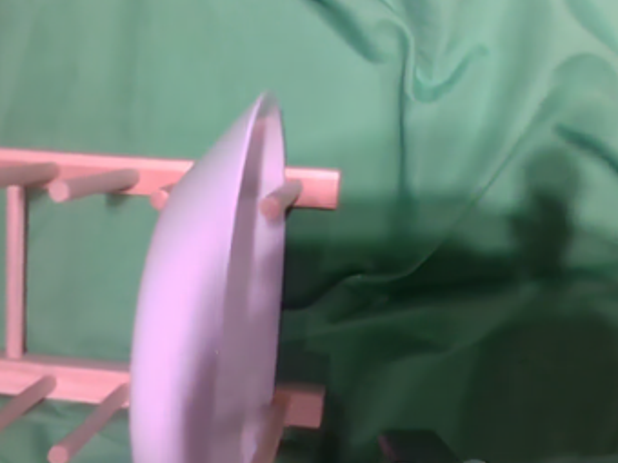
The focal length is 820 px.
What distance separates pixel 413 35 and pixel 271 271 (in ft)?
0.441

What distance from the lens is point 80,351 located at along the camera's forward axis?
449 millimetres

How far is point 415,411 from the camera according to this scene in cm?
43.3

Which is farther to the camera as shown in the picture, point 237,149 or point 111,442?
point 111,442

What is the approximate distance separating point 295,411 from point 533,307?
13.3cm

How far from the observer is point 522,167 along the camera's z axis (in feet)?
1.336

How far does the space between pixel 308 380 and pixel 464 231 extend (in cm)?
11.3

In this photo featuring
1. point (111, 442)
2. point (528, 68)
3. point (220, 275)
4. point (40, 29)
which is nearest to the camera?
point (220, 275)

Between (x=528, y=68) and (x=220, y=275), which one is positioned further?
(x=528, y=68)

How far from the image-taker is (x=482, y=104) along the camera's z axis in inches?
15.85

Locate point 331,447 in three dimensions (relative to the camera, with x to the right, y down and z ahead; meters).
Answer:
(0.012, 0.117, 0.441)

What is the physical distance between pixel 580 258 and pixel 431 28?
135mm

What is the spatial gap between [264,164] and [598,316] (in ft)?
0.610

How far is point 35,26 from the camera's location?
1.391 ft

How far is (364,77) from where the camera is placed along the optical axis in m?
0.410

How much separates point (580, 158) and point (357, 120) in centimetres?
10.9

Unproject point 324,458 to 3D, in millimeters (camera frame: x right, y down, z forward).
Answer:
(8, 123, 442)

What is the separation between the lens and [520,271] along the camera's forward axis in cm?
41.7

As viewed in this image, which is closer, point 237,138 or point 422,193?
point 237,138

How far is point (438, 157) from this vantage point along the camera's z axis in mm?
408

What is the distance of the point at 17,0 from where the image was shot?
0.423 m

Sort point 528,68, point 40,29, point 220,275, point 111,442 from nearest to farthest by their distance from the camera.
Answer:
point 220,275, point 528,68, point 40,29, point 111,442

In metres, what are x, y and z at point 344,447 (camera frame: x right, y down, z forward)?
(0.019, 0.117, 0.440)
